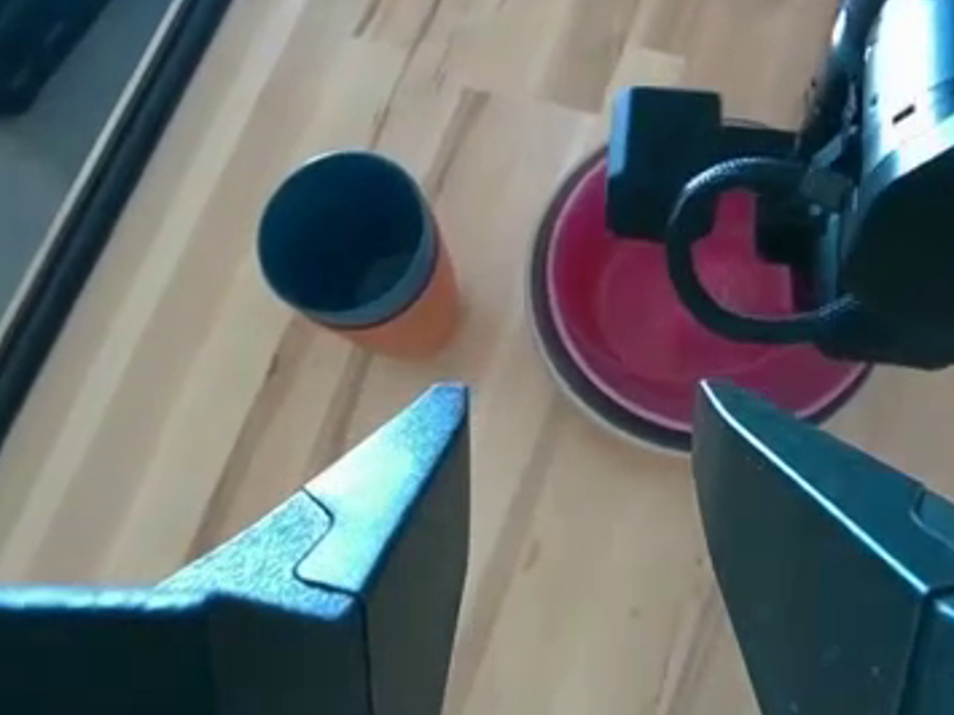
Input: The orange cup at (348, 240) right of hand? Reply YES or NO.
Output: NO.
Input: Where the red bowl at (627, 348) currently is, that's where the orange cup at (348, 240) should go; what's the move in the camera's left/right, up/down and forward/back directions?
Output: Right: 13.9 centimeters, then down: 5.4 centimeters, then back: 0.0 centimeters.
